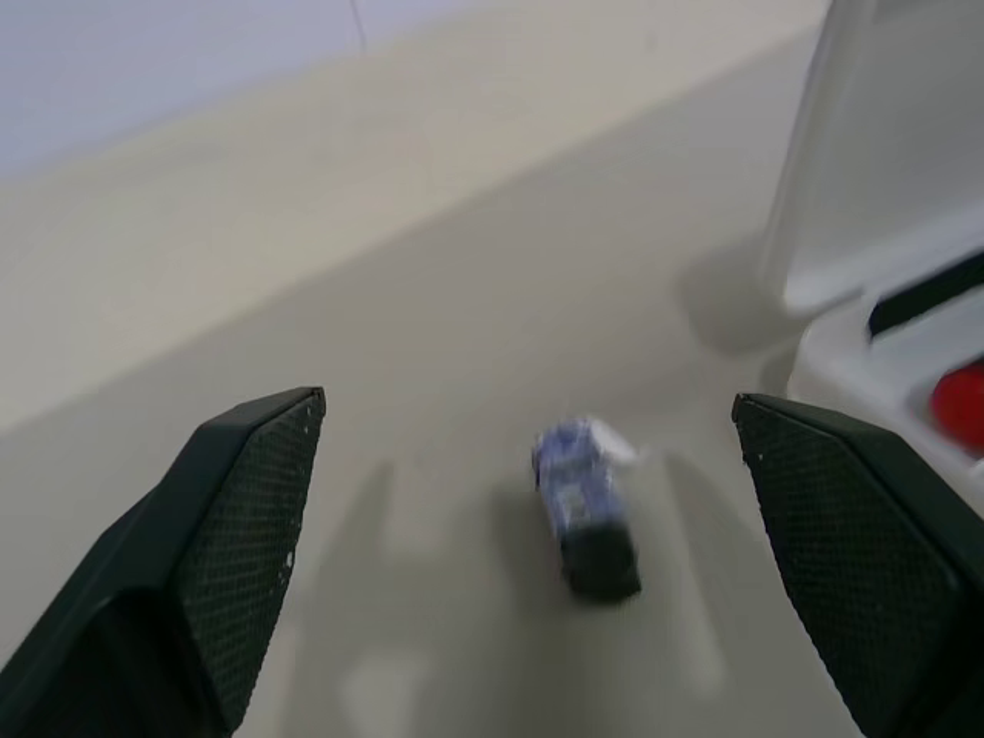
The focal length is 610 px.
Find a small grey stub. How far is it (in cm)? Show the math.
Position in the image: (585, 498)
Edges: (583, 418), (588, 598)
Apparent size = sqrt((588 - 583)**2 + (598 - 418)**2) = 180 px
Actual size ~ 3.8 cm
Depth = focal length * actual size / apparent size = 610 * 3.8 / 180 = 12.9 cm
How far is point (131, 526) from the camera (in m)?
0.06
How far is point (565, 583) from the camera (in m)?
0.12
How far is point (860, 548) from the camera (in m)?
0.07
